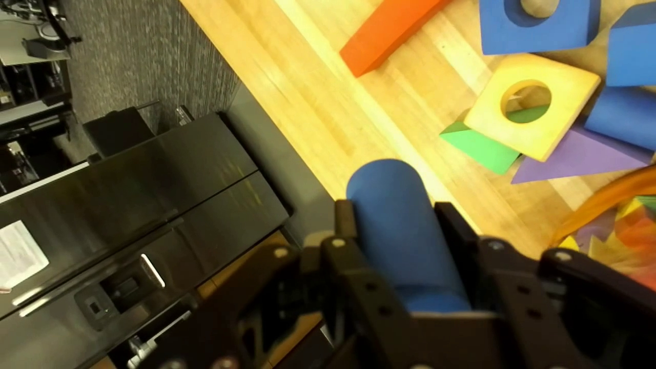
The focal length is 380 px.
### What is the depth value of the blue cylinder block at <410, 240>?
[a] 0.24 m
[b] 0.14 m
[b]

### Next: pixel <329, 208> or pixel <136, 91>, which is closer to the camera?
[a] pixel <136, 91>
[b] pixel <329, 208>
[b]

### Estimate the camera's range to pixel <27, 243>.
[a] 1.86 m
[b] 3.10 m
[a]

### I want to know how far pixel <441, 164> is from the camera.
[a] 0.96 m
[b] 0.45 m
[b]

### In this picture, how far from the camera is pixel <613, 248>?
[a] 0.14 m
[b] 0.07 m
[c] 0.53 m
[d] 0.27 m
[d]

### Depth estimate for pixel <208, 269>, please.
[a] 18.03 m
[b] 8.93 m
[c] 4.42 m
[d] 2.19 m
[d]

